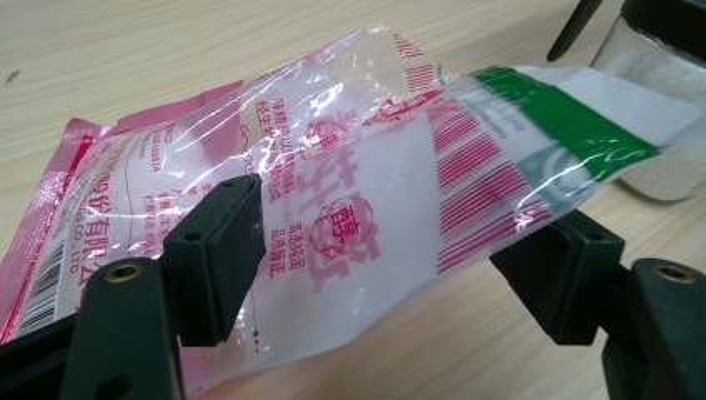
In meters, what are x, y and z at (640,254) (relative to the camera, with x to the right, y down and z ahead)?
(0.128, 0.024, 0.160)

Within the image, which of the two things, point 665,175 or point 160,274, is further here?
point 665,175

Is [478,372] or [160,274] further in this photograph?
[478,372]

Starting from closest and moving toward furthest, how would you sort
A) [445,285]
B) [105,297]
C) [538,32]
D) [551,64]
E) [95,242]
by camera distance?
[105,297] < [95,242] < [445,285] < [551,64] < [538,32]

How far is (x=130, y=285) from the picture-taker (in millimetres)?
65

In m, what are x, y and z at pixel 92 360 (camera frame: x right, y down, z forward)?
(-0.037, 0.023, 0.051)

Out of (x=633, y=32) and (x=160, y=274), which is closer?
(x=160, y=274)

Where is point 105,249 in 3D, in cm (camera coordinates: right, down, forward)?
(-8.8, 1.7, 12.8)

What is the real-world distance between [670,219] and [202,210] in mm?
206

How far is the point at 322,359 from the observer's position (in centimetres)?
13.4

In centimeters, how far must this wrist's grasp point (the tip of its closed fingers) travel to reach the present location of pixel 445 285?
6.0

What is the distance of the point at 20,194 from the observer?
18.2cm

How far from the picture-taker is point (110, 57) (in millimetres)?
258

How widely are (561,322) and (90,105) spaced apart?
0.270 meters

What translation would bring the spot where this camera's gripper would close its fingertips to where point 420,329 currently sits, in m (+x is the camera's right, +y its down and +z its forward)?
(0.017, 0.048, 0.029)

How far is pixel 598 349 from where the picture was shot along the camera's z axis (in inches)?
5.33

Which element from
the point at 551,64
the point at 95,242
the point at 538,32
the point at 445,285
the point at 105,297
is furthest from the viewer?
the point at 538,32

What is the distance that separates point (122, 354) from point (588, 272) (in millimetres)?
81

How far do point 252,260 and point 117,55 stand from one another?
252 mm

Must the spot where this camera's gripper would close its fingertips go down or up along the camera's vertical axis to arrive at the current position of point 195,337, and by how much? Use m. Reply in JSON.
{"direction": "down", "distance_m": 0.026}

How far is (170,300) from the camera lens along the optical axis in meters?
0.068

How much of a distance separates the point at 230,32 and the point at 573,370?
298 mm

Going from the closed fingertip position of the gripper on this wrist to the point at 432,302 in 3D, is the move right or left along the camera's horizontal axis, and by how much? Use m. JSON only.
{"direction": "right", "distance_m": 0.023}

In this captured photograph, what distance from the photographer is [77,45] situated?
0.877ft

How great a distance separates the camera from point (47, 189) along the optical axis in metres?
0.170

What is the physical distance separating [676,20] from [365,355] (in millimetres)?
167

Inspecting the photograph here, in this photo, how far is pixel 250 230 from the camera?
0.295 ft
